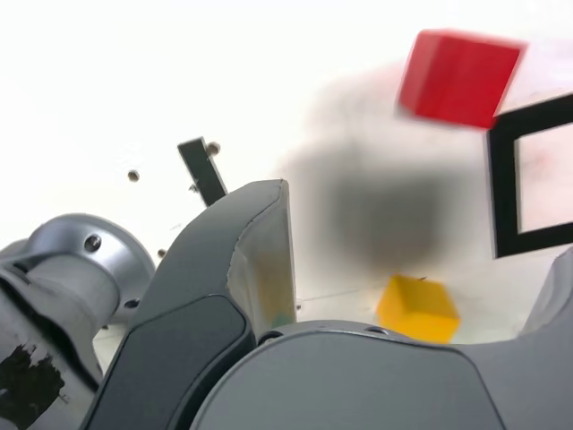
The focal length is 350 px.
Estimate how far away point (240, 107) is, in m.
0.220
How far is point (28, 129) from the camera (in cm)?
23.9
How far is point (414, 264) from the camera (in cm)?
26.3
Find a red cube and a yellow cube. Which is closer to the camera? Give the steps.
Red cube: at (459, 79), depth ≈ 16.4 cm
Yellow cube: at (416, 309), depth ≈ 23.4 cm
Comparison: 16.4 < 23.4
Closer to the camera: red cube
